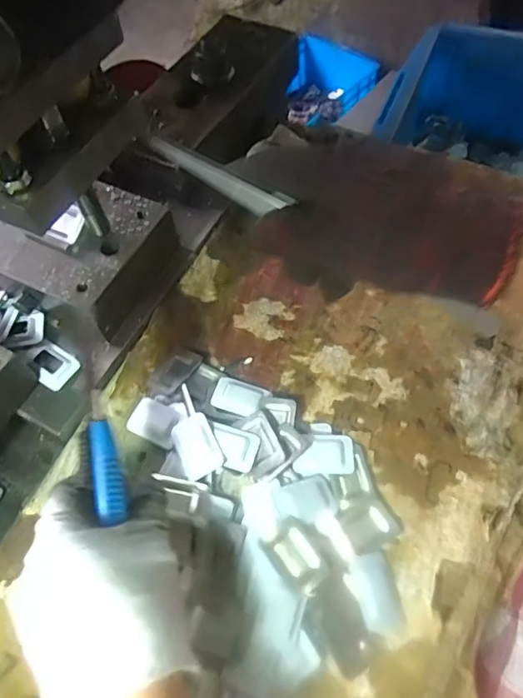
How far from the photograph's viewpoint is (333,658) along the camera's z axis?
0.914 ft

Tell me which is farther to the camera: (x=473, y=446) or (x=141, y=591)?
(x=473, y=446)

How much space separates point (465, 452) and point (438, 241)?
158 millimetres

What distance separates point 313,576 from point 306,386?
0.13 m

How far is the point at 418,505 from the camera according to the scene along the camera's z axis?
1.066 ft

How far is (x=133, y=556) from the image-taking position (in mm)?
246

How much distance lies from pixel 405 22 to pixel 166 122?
1.34 m

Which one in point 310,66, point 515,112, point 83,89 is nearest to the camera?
point 83,89

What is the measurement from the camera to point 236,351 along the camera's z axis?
0.38 m

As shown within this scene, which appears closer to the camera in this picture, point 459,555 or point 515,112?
point 459,555

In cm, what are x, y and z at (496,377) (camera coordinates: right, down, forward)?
(17.2, 2.1, 37.0)

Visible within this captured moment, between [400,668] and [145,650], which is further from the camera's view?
[400,668]

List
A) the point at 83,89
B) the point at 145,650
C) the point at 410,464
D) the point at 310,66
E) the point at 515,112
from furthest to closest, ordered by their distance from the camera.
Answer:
1. the point at 310,66
2. the point at 515,112
3. the point at 410,464
4. the point at 83,89
5. the point at 145,650

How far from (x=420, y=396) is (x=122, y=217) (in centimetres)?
25.0

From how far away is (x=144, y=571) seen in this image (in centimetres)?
23.9

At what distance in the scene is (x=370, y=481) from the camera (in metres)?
0.33

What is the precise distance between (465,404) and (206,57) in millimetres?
345

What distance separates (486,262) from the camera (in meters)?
0.27

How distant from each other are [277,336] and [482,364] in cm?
15.4

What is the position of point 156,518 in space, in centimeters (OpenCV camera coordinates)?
(-5.9, 9.4, 28.2)

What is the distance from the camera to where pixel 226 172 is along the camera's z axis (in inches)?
12.47

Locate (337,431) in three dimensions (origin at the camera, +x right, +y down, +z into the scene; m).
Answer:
(0.052, 0.057, 0.347)

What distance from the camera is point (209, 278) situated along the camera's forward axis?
1.343 feet
